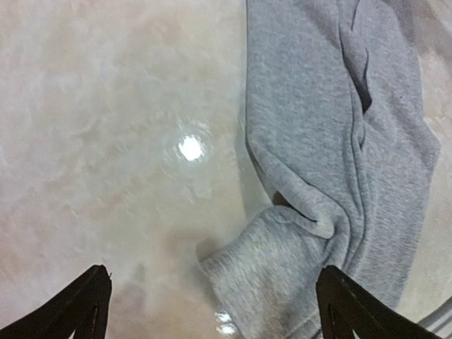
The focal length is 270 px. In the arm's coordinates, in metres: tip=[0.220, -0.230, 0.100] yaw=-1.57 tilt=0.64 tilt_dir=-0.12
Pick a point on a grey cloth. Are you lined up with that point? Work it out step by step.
Grey cloth: at (340, 139)
Spot straight below the gripper: (200, 244)
Error right in the image: about 0.117 m
Error up in the image: about 0.081 m
Image right, in the arm's axes = (cos(yaw), sin(yaw)) = (cos(-1.57), sin(-1.57)) = (0.001, -1.000)
Image up, in the arm's axes = (-sin(yaw), cos(yaw)) = (1.000, 0.001)
Move = error right * image right + error up * image up = 0.117 * (0.001, -1.000) + 0.081 * (1.000, 0.001) = (0.081, -0.117) m
Goal = tip + move = (0.220, -0.230) + (0.081, -0.117) = (0.301, -0.347) m
Distance to move = sqrt(0.081^2 + (-0.117)^2) = 0.142 m
Lined up (within 0.02 m)? 0.142 >= 0.02, so no
